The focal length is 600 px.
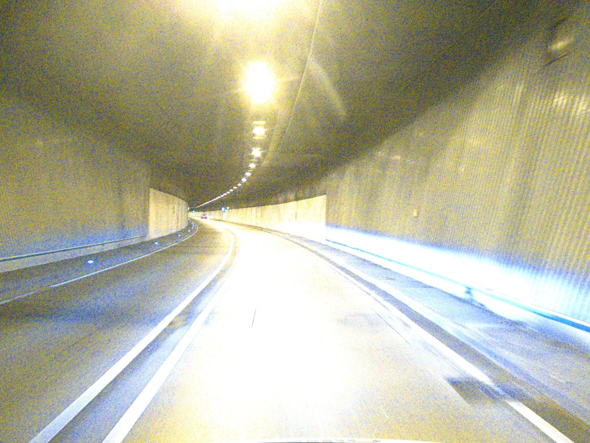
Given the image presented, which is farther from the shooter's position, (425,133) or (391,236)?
(391,236)

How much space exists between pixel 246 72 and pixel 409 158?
463 cm

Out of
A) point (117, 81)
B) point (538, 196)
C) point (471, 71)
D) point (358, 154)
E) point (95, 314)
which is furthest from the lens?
point (358, 154)

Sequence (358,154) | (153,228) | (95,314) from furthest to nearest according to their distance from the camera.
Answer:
(153,228) > (358,154) > (95,314)

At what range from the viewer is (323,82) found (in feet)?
50.0

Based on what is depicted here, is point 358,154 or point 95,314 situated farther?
point 358,154

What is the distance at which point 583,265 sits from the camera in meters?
6.59

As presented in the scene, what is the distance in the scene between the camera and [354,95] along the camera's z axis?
55.2ft

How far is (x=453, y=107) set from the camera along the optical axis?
11.7 metres

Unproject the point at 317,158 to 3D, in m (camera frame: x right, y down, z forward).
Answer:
(1.37, -3.65, 35.92)

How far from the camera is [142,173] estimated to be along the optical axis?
29.0m

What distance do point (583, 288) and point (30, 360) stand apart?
609 cm

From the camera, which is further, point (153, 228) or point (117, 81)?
point (153, 228)

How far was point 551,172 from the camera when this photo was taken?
7.52 metres

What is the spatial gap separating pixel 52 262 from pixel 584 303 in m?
14.0

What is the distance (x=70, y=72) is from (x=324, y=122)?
31.7 feet

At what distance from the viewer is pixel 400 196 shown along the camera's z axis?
1621 cm

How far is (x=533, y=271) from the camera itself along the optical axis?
791 cm

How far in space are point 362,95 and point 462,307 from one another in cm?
874

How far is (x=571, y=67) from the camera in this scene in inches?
277

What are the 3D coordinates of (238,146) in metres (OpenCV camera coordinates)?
(-2.80, -3.56, 29.45)

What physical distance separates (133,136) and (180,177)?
23944mm

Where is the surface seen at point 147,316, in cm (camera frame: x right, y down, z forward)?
(-225, 138, 910)
